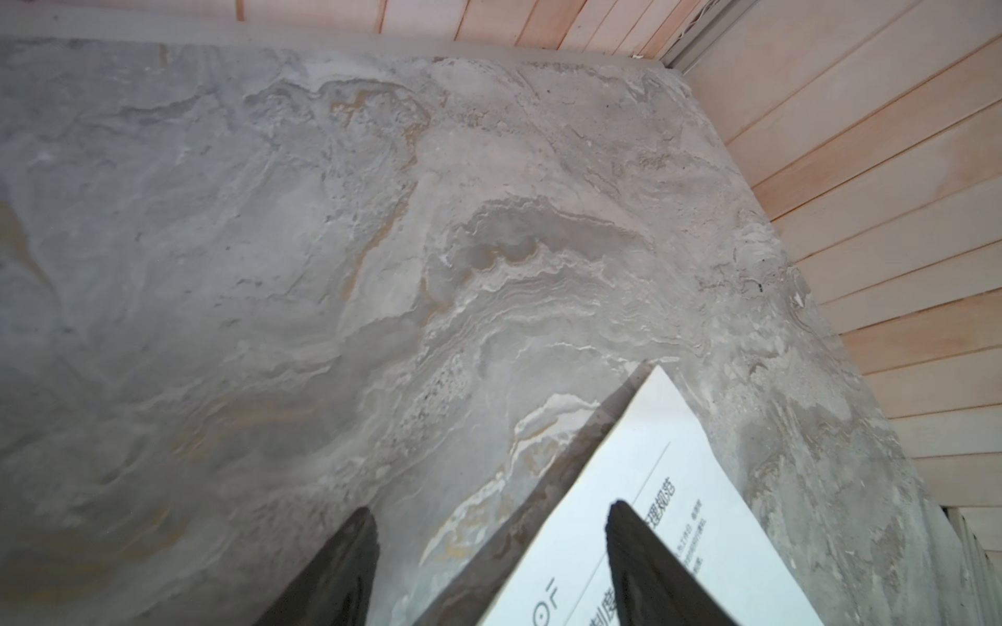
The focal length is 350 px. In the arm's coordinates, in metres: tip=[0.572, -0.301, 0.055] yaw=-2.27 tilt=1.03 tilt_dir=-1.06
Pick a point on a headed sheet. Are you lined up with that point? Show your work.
Headed sheet: pixel (650, 460)
Going straight down, the gripper lands at: (436, 521)
Gap right in the picture ≈ 0.117 m
Gap up in the picture ≈ 0.024 m
Picture right, in the arm's axes = (cos(yaw), sin(yaw)) = (cos(-2.27), sin(-2.27)) = (-0.644, -0.765)
Picture up, in the arm's axes = (-sin(yaw), cos(yaw)) = (0.765, -0.644)
Move = gap right × picture right + gap up × picture up = 0.117 × (-0.644, -0.765) + 0.024 × (0.765, -0.644) = (-0.057, -0.105) m
Goal = tip + move = (0.572, -0.301) + (-0.057, -0.105) = (0.515, -0.406) m
Length of the move = √((-0.057)² + (-0.105)²) = 0.119 m
Lined up (within 0.02 m)? 0.119 ≥ 0.02, so no
